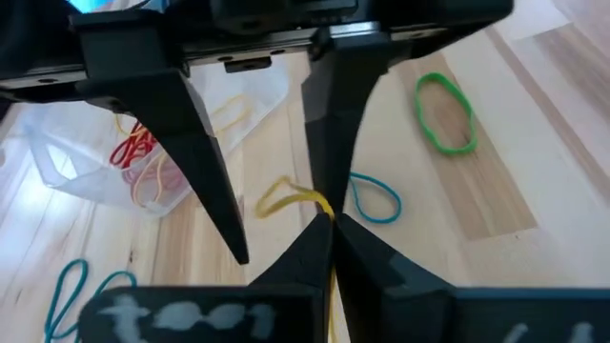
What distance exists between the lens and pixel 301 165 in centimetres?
23.9

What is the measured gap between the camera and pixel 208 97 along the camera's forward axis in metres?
0.319

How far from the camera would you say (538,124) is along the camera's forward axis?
19.4cm

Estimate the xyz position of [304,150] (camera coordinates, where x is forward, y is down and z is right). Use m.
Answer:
(0.245, -0.020, -0.002)

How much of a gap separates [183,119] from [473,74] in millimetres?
216

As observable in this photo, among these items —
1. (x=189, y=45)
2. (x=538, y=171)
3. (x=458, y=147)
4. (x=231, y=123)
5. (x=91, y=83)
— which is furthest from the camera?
(x=231, y=123)

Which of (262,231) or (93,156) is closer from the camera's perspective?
(262,231)

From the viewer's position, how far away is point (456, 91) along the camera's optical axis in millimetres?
223

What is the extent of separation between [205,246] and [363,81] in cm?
17.9

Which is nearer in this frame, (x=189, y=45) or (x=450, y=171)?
(x=189, y=45)

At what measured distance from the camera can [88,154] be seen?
1.126 feet

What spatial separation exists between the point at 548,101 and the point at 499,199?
3.11 inches

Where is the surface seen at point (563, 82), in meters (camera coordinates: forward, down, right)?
(0.202, -0.061, 0.170)

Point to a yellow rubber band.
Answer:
[284, 199]

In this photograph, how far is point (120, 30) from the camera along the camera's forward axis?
0.090 meters

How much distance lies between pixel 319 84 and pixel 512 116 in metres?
0.157

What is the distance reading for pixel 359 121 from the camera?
115 millimetres

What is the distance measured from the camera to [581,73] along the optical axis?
201 mm
